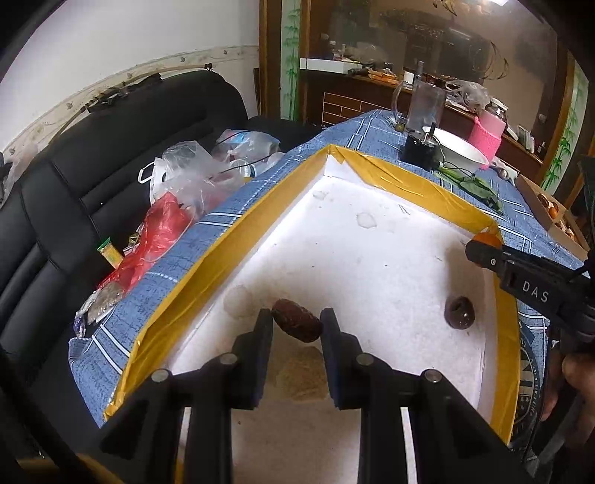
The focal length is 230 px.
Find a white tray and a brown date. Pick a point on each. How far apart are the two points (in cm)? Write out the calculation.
White tray: pixel (238, 238), depth ≈ 15.1 cm
Brown date: pixel (296, 324), depth ≈ 10.7 cm
Difference across the image ≈ 5.9 cm
Depth difference = 15.1 − 10.7 = 4.4 cm
Straight-line distance = √(difference across the image² + depth difference²) = √(5.9² + 4.4²) = 7.4 cm
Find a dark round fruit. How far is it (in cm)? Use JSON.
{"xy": [460, 312], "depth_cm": 14.3}
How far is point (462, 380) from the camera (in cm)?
12.1
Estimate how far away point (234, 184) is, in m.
0.607
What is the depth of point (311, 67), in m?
0.757
